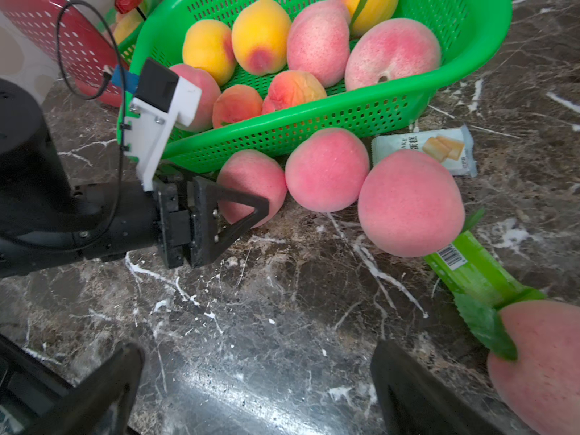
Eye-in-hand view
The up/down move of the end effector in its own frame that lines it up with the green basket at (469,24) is 12.9 centimetres up.
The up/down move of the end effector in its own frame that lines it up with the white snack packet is 4.1 centimetres up.
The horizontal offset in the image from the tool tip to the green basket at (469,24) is 16.6 centimetres to the right.
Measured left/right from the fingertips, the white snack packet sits 18.0 centimetres to the right.
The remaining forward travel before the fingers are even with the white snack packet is 17.9 centimetres.
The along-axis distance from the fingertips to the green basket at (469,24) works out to 17.6 centimetres.
